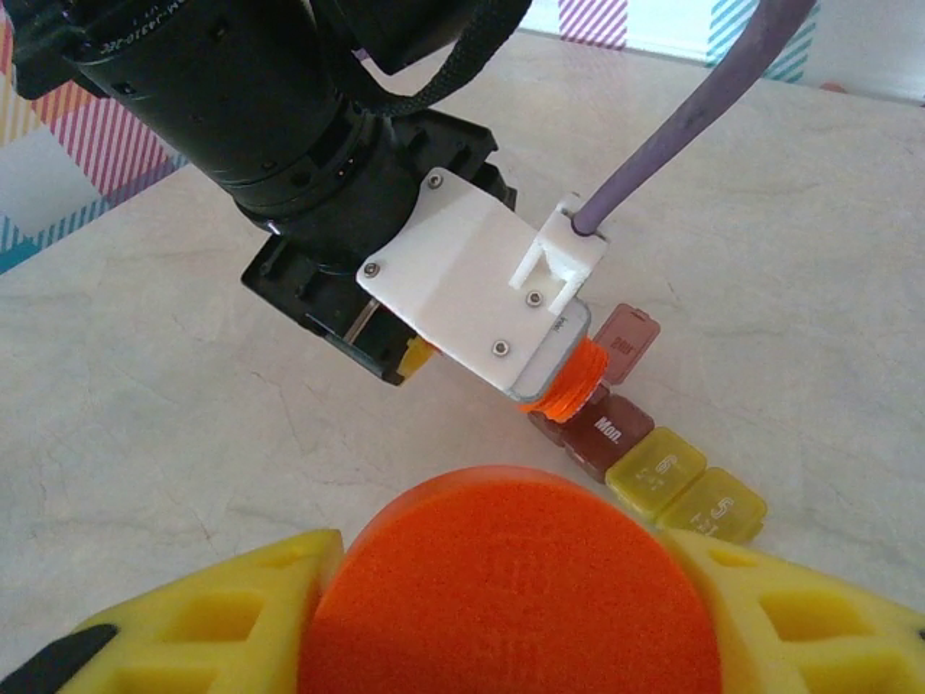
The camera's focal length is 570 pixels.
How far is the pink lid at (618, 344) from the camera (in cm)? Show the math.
Physical span ≈ 2.5 cm
Edge pixels: (600, 330), (639, 359)
Span in pixels = √((639 − 600)² + (359 − 330)²) = 49 px
Depth = focal length × physical span ÷ span in pixels = 570 × 2.5 ÷ 49 = 29.1 cm
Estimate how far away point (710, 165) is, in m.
0.42
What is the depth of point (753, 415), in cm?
28.8
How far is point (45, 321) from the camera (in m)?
0.48
